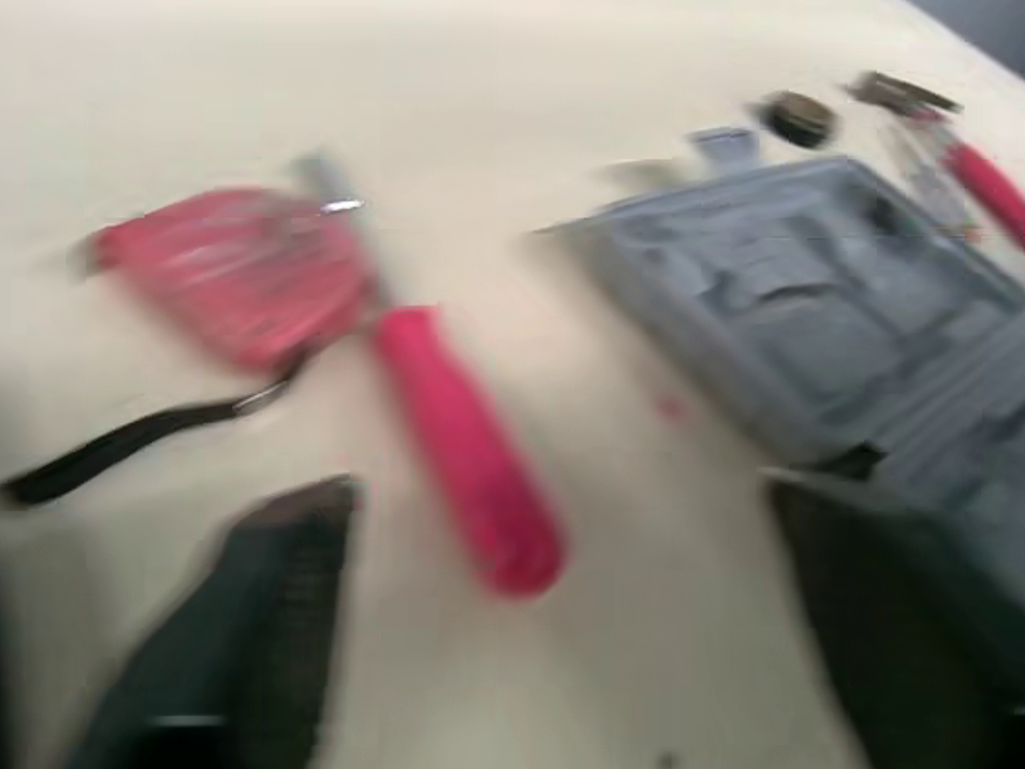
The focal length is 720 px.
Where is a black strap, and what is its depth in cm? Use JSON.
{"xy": [43, 486], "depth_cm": 14.7}
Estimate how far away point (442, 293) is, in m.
0.22
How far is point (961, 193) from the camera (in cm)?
42.9
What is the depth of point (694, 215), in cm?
28.4
